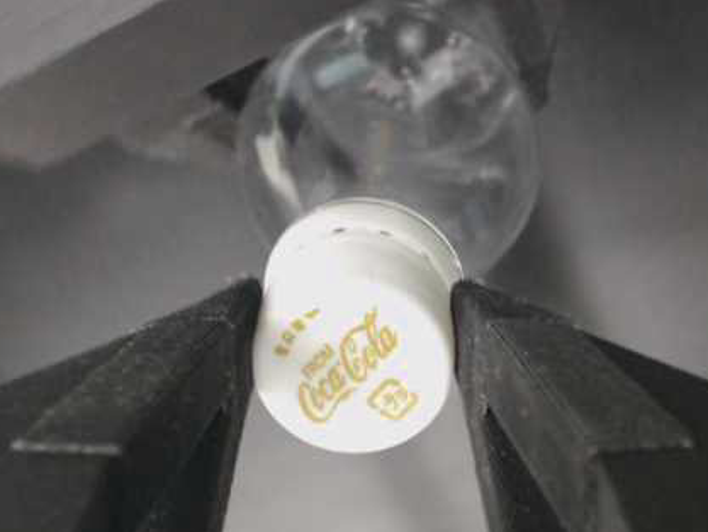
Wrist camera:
Relative to the camera, point <627, 101> sits at a depth of 0.342 m.
The distance from point <107, 266> to point <695, 327> is 0.203 m.
The range from the camera to point <381, 398> is 0.159 m.
In camera coordinates, point <107, 266> has a depth of 0.386 m.
The z-distance from the camera to point <318, 68> is 0.216 m.
Comparing how far point <695, 327> and point <92, 468> are from the camera, the nearer is point <92, 468>.
Point <503, 451> has a depth from the camera of 0.131 m.
